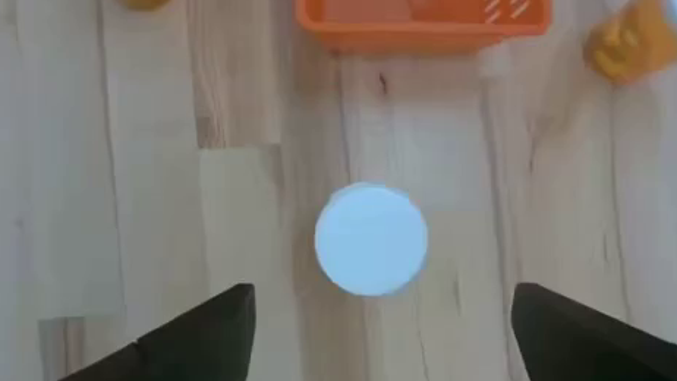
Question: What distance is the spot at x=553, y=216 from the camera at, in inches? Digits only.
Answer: 10.4

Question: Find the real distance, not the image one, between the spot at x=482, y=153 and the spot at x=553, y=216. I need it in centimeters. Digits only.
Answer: 5.3

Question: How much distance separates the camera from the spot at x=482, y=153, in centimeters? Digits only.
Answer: 26.4

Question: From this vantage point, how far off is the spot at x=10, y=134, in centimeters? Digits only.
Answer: 24.6

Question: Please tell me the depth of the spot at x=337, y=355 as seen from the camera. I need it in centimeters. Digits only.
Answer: 24.6

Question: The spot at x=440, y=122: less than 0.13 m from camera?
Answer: no

